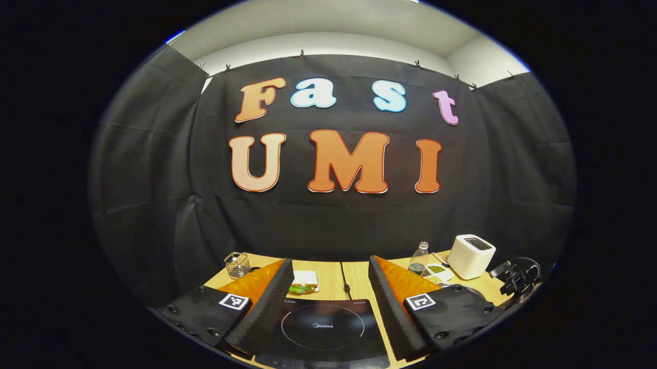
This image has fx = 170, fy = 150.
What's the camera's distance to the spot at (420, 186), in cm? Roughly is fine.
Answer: ~73 cm
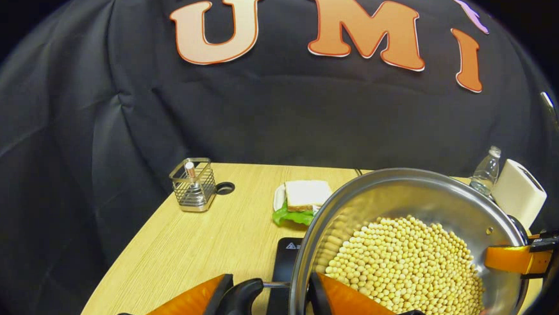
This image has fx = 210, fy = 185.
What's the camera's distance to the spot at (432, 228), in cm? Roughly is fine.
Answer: ~19 cm
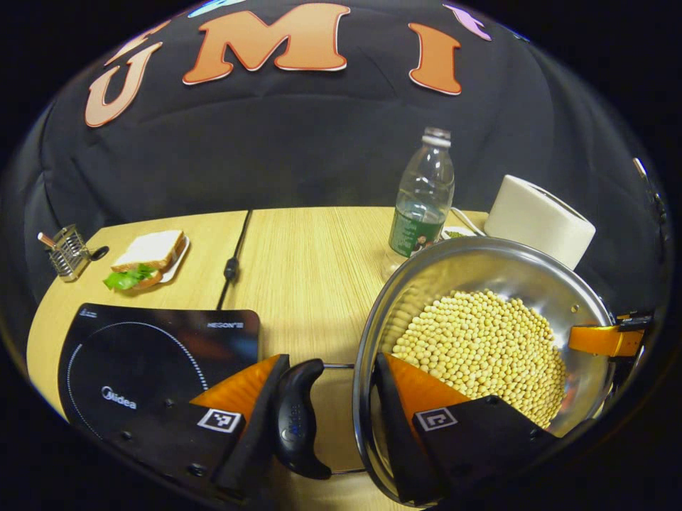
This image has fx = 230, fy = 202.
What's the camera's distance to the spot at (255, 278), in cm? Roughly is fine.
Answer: ~31 cm
